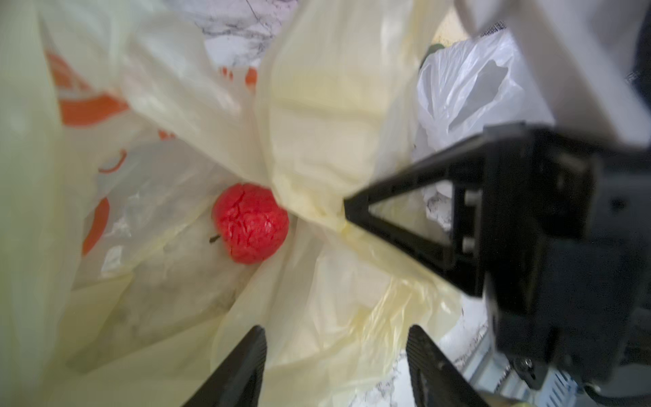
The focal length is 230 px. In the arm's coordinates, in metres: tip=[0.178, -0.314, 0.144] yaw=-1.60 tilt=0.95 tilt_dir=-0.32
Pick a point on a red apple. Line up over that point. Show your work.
Red apple: pixel (251, 223)
Spot straight below the gripper: (279, 326)
Error right in the picture ≈ -0.036 m
Error up in the picture ≈ 0.074 m
Picture right, in the arm's axes = (cos(yaw), sin(yaw)) = (cos(-1.60), sin(-1.60)) = (-0.029, -1.000)
Picture up, in the arm's axes = (-sin(yaw), cos(yaw)) = (1.000, -0.029)
Move = error right × picture right + error up × picture up = -0.036 × (-0.029, -1.000) + 0.074 × (1.000, -0.029) = (0.075, 0.034) m
Target = tip + move = (0.178, -0.314) + (0.075, 0.034) = (0.253, -0.280) m
Length of the move = √(0.075² + 0.034²) = 0.082 m
Lined up before moving (within 0.02 m)? 0.082 ≥ 0.02, so no
